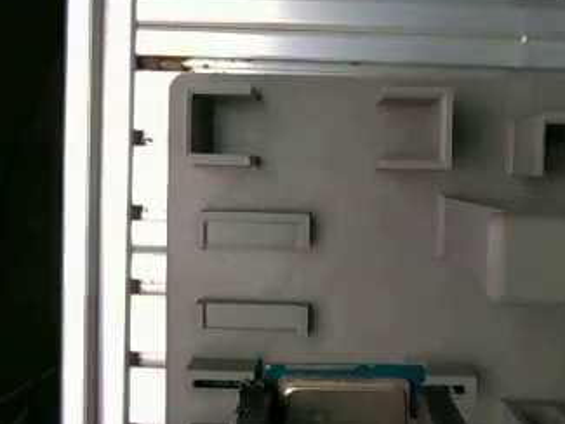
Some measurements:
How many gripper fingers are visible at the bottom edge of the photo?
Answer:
Two
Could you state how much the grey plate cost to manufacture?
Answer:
The photo does not show what the plate cost to manufacture, so I cannot tell.
Distance of pixel column 230, row 376 from the lens?
Answer:
13.6 inches
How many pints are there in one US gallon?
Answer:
Eight pints
I need the actual distance from the grey fixture plate located at column 355, row 289 to pixel column 106, row 226, not the on-screen one.
Answer:
5.4 inches
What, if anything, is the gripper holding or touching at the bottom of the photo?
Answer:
A computer processor chip
i need the depth for the grey fixture plate located at column 355, row 289
Answer:
14.2 inches
